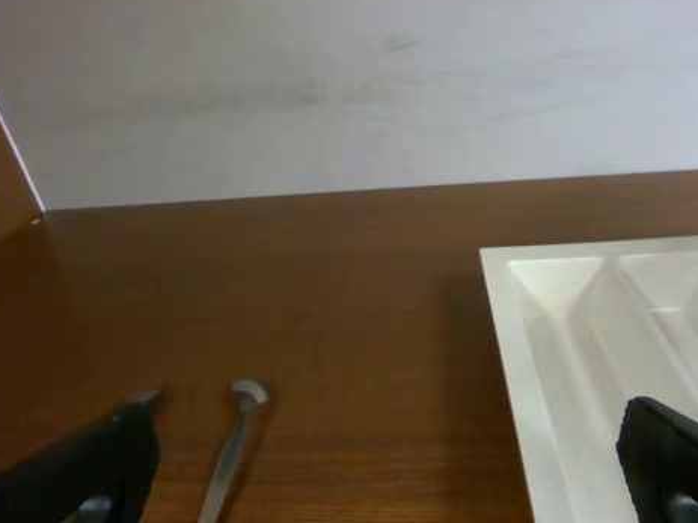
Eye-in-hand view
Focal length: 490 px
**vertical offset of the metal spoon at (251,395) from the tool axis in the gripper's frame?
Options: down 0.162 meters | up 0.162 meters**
down 0.162 meters

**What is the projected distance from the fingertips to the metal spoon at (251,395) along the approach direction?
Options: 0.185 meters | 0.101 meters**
0.185 meters

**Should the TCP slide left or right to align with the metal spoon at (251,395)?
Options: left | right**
left

